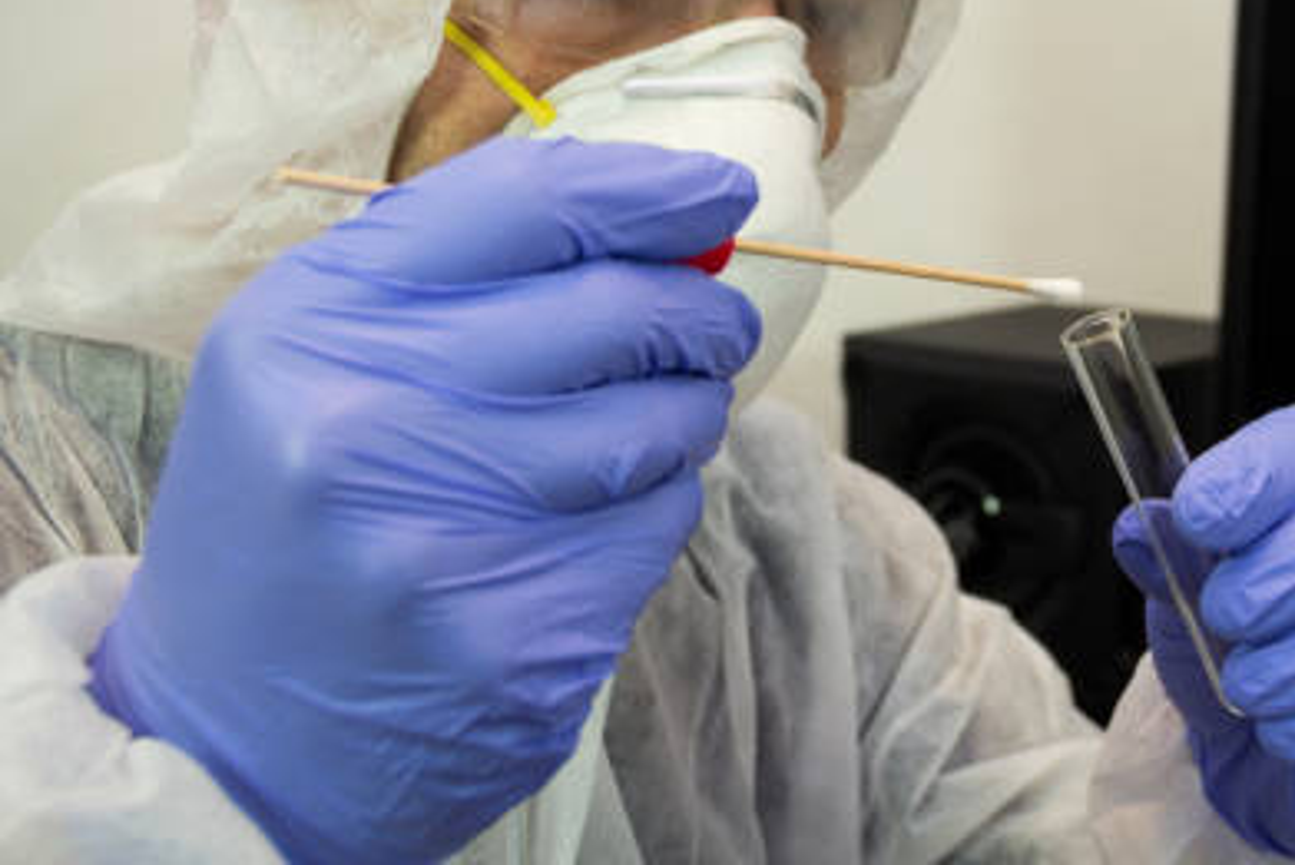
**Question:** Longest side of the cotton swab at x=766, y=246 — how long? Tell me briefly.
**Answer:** 16.7 centimetres or so.

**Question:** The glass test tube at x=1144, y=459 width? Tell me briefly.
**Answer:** It measures about 1.6 centimetres.

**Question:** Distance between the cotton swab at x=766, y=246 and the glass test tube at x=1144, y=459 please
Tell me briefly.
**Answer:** Roughly 11.2 centimetres.

